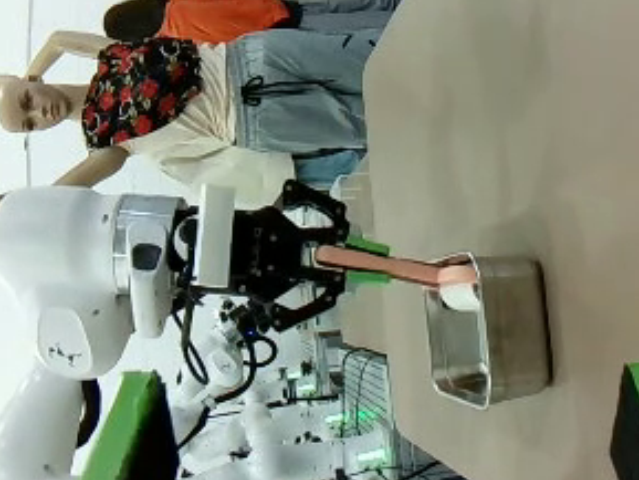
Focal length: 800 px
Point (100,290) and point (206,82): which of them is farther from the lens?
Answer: point (206,82)
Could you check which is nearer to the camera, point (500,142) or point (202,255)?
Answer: point (202,255)
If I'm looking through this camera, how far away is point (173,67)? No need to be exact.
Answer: 204 cm
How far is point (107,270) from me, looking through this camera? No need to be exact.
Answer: 65 cm
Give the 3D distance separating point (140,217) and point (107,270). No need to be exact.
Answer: 5 cm
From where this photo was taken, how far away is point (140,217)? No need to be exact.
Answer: 64 cm
